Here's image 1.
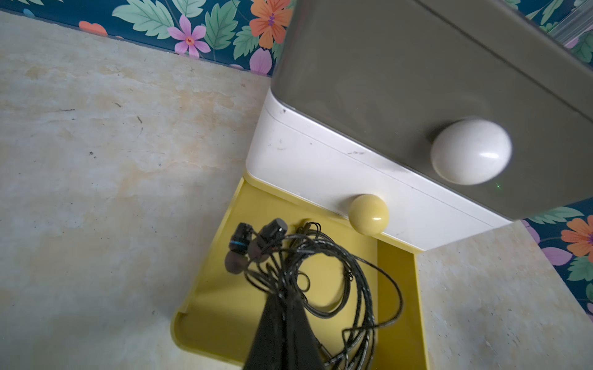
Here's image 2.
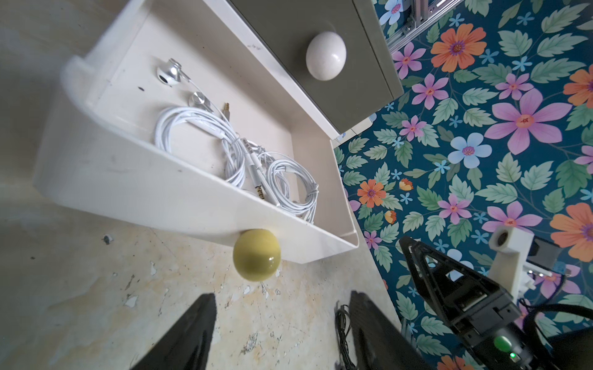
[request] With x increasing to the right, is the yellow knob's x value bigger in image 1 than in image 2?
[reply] yes
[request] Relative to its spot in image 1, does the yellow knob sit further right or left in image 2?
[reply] left
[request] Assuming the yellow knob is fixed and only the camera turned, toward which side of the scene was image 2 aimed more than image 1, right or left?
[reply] right
